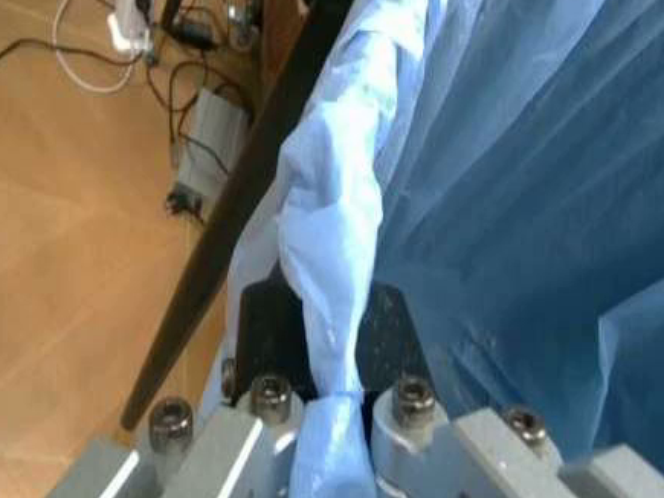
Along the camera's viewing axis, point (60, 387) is 0.798 meters out.
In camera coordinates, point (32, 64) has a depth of 1.040 meters.
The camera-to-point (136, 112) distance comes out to 1.134 meters.
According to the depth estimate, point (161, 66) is 1.235 meters from the camera.
